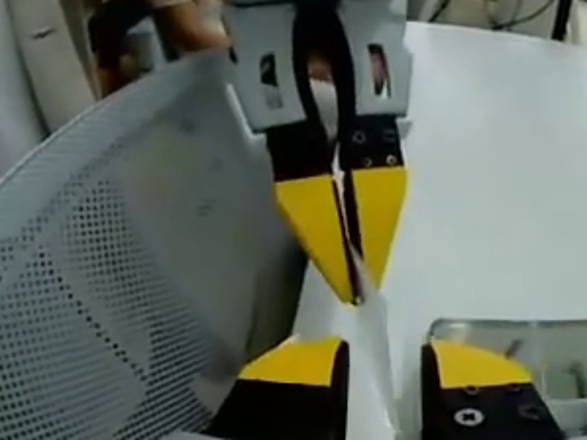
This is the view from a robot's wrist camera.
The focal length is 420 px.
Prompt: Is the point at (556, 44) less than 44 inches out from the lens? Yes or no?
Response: yes

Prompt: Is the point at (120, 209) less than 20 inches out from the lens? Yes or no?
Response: yes

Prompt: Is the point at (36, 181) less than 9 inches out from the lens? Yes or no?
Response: yes

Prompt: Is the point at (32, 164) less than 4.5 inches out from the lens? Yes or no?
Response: no

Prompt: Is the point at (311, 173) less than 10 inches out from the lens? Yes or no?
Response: yes

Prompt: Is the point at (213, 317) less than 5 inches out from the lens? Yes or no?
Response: no

